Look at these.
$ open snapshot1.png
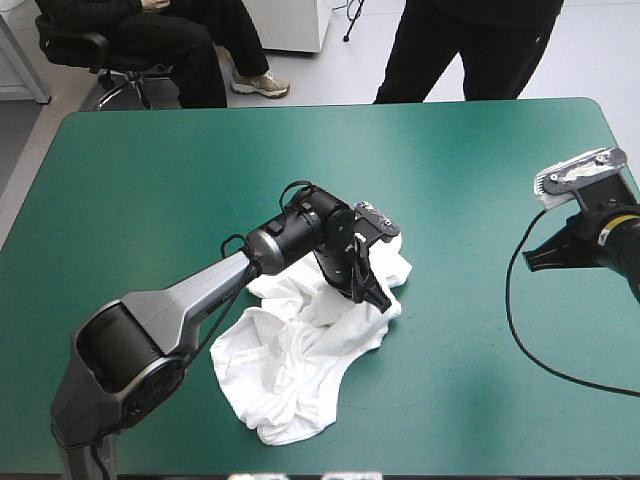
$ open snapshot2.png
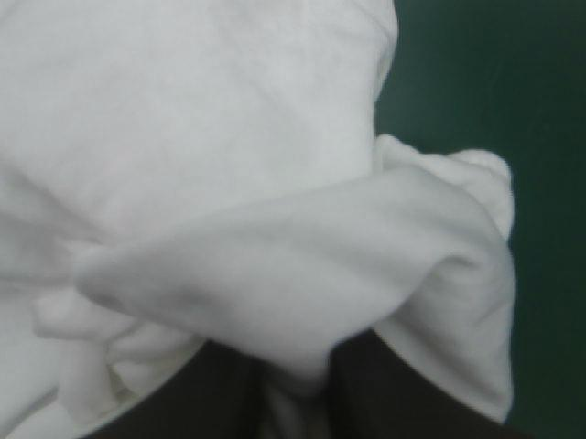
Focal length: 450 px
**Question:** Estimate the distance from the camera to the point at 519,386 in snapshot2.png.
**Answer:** ~0.181 m

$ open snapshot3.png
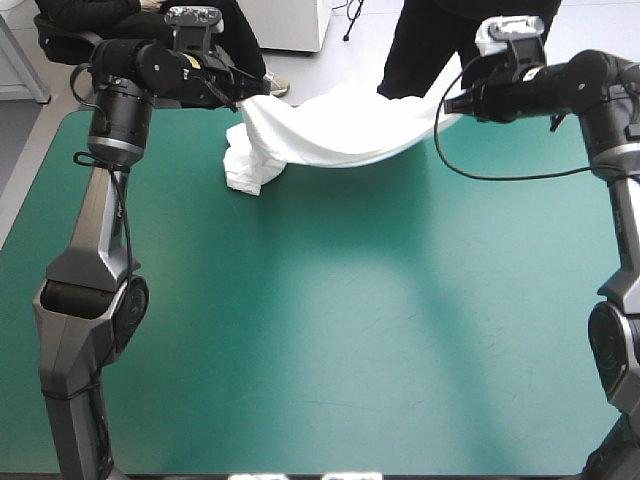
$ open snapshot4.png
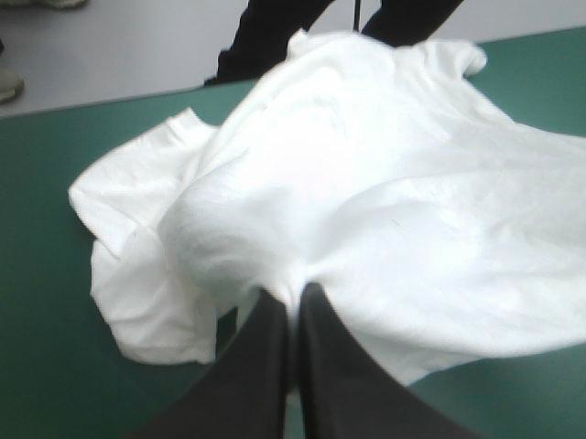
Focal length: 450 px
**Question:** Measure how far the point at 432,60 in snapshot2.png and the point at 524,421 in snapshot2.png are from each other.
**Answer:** ~0.147 m

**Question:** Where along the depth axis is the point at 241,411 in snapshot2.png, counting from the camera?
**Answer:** ~0.066 m

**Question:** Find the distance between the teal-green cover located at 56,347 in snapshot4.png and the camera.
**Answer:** ~0.339 m

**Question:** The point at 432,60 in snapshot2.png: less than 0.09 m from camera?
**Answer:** no

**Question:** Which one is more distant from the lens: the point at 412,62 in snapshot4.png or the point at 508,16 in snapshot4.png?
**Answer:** the point at 508,16 in snapshot4.png

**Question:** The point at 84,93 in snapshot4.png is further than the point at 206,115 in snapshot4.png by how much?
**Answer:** ~0.906 m

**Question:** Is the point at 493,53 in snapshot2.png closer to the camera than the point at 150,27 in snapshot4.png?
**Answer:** yes

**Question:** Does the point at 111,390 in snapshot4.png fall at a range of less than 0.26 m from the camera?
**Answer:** no

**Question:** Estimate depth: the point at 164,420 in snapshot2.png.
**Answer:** ~0.063 m

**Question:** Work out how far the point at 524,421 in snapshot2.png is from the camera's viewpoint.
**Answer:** ~0.184 m

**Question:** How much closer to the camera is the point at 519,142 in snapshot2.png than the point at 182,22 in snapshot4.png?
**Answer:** 1.358 m

